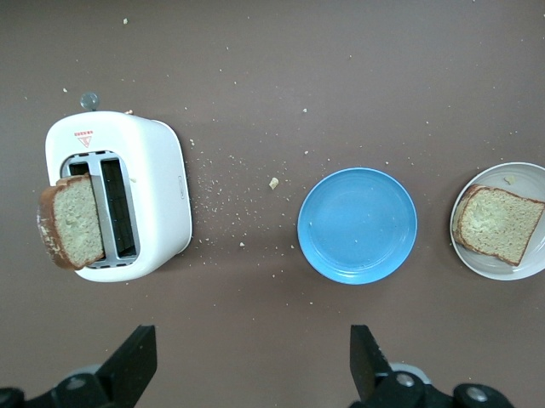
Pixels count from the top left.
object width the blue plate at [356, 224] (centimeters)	19.8
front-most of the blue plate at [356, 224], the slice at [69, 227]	slice
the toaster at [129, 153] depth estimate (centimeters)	40.6
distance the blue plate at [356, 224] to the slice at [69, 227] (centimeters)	41.8
